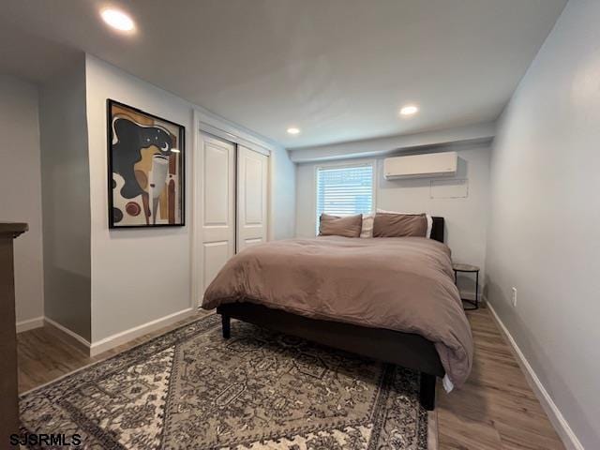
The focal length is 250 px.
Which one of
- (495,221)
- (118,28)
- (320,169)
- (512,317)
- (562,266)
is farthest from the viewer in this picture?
(320,169)

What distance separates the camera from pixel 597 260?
996 millimetres

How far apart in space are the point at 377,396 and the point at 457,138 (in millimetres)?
3059

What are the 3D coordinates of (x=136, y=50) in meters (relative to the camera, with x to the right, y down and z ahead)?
(-1.16, -1.24, 1.78)

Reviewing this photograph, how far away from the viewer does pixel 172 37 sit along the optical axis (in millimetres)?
1646

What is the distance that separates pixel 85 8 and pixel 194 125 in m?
1.23

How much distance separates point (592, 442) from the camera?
0.98m

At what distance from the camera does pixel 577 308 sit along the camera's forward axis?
1.12 m

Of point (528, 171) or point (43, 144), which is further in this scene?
point (43, 144)

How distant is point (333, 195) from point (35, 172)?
3.62m

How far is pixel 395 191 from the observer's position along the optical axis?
3.79 metres

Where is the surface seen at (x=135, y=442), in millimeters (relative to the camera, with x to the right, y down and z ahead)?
(-743, 980, 1134)

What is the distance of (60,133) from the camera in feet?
6.94

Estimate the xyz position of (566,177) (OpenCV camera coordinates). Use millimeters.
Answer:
(1345, -239, 1266)

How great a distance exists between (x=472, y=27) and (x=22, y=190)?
3.70 meters

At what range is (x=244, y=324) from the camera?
8.00ft

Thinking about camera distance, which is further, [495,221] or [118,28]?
[495,221]

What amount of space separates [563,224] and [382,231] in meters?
2.04

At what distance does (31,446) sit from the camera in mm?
1112

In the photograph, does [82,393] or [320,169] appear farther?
[320,169]

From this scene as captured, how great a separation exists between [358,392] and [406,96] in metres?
2.47

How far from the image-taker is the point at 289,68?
1975mm

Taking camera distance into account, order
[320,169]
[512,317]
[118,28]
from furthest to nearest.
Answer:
1. [320,169]
2. [512,317]
3. [118,28]
